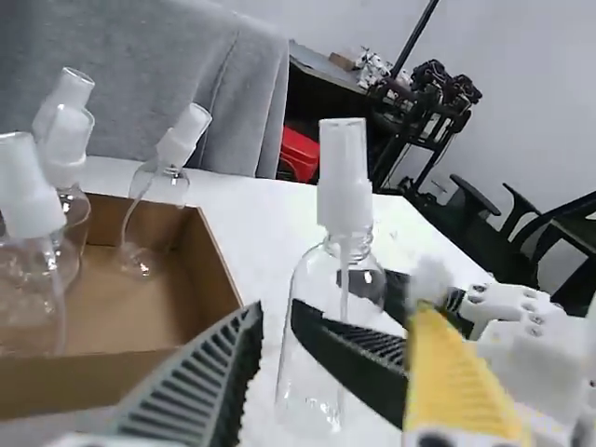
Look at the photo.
Say the depth of the spot at pixel (388, 362).
130 mm
Report the point-to-point distance between the spot at pixel (101, 358) and the spot at pixel (68, 141).
118 mm
what is distance of the spot at pixel (387, 400) to the camera
129 mm
Next: the spot at pixel (574, 142) or the spot at pixel (101, 358), which is closer to the camera?
The spot at pixel (101, 358)
What is the distance between the spot at pixel (387, 400) and the spot at pixel (574, 142), measured point to point?
1903 mm
In this picture, how far from the camera is the spot at pixel (215, 145)?
545 mm
I'm trying to figure out how much farther back the spot at pixel (162, 335) is than the spot at pixel (68, 141). Any idea?
96 mm
What's the length of the vector from the spot at pixel (162, 335) to the spot at pixel (215, 145)?
295 mm
